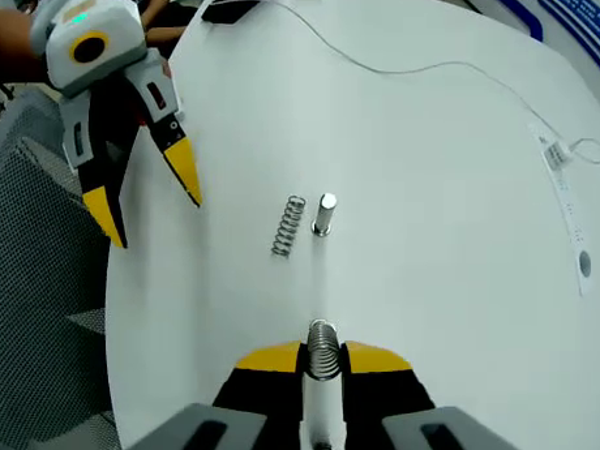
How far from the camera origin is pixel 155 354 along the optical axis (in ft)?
0.65

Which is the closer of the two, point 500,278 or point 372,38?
point 500,278

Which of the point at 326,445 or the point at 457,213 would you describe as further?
the point at 457,213

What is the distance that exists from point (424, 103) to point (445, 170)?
0.10 metres

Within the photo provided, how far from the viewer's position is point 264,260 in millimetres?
231

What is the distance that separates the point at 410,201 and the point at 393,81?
180mm

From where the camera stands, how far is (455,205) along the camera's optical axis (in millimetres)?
254

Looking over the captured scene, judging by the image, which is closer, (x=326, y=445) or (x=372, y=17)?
(x=326, y=445)

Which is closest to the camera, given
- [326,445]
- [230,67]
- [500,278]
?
[326,445]

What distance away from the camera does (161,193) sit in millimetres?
251

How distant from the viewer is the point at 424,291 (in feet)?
0.73

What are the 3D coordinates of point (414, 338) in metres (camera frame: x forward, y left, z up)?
(0.209, -0.096, -0.099)

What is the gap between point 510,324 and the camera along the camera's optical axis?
20.9 centimetres

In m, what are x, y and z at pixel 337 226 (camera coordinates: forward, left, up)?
(0.243, -0.033, -0.001)

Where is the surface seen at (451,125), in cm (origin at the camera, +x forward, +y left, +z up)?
(29.3, -18.9, 12.5)

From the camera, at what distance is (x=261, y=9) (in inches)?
15.18

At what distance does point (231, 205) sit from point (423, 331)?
206mm

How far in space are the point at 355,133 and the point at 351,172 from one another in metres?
0.05

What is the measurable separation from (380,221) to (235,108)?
202 millimetres

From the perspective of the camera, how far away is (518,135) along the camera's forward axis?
0.30 metres

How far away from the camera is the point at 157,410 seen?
7.08 inches

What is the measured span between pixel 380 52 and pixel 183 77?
0.29 meters

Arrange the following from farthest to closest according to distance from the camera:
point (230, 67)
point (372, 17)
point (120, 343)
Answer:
point (372, 17)
point (230, 67)
point (120, 343)
